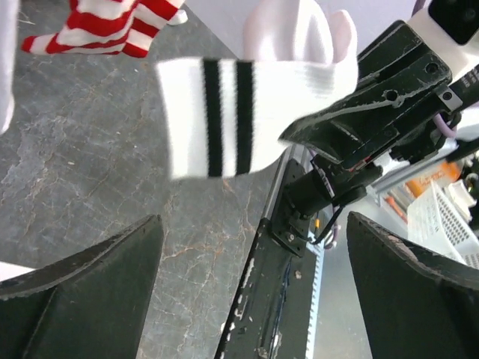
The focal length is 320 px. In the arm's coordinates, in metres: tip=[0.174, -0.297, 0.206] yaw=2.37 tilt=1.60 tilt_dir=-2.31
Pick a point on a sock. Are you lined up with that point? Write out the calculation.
Sock: at (236, 101)
Where the gripper would land if lowered vertically: (101, 328)
Gap right in the picture ≈ -0.020 m, ignoring height (the point only appears right of the landing spot because of the viewpoint)
Gap up in the picture ≈ 0.067 m
Picture right, in the arm's axes = (cos(yaw), sin(yaw)) = (cos(2.37), sin(2.37)) = (-0.717, 0.697)
Picture up, in the arm's axes = (-sin(yaw), cos(yaw)) = (-0.697, -0.717)
Move = gap right * picture right + gap up * picture up = -0.020 * (-0.717, 0.697) + 0.067 * (-0.697, -0.717) = (-0.032, -0.062) m
New position = tip + move = (0.174, -0.297) + (-0.032, -0.062) = (0.142, -0.359) m
Length of the move = sqrt((-0.032)^2 + (-0.062)^2) = 0.070 m
Lined up (within 0.02 m)? 0.070 >= 0.02, so no
